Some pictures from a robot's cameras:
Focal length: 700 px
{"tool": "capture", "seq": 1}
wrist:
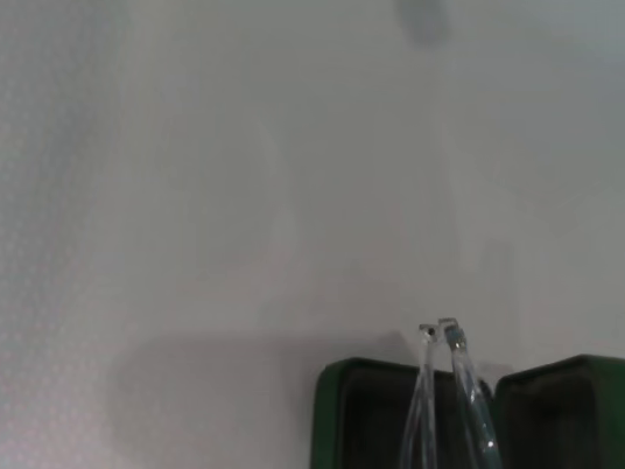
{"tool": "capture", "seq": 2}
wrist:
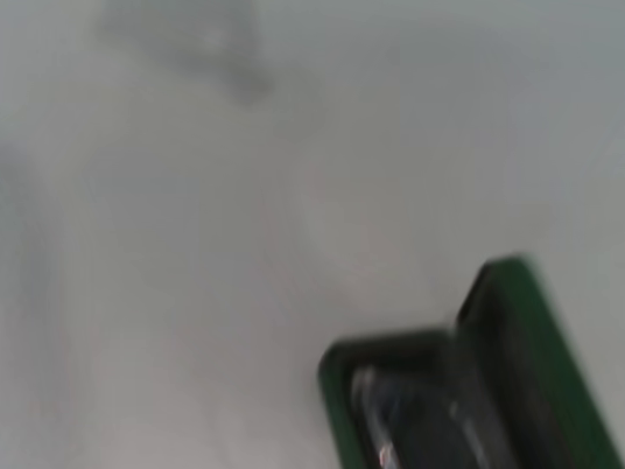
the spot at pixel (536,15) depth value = 50.7cm
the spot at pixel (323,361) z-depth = 28.6cm
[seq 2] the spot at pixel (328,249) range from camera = 33.1cm
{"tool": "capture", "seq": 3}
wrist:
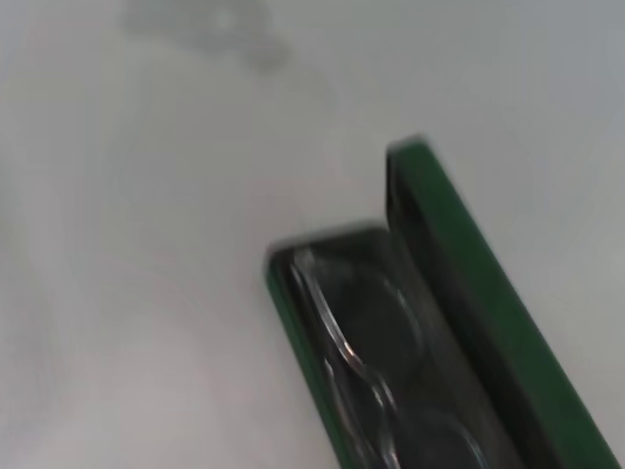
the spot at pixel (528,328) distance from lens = 24.5cm
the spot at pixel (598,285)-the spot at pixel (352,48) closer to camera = the spot at pixel (598,285)
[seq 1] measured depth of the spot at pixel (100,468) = 18.8cm
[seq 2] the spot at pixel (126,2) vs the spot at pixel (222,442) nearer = the spot at pixel (222,442)
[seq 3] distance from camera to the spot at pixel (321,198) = 35.4cm
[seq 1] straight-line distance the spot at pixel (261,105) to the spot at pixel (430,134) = 7.8cm
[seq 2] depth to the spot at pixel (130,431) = 25.8cm
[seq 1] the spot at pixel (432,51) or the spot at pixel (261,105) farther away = the spot at pixel (432,51)
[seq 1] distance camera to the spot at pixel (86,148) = 21.1cm
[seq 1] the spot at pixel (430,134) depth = 28.8cm
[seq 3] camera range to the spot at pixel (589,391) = 32.6cm
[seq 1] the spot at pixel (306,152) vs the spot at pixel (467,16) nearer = the spot at pixel (306,152)
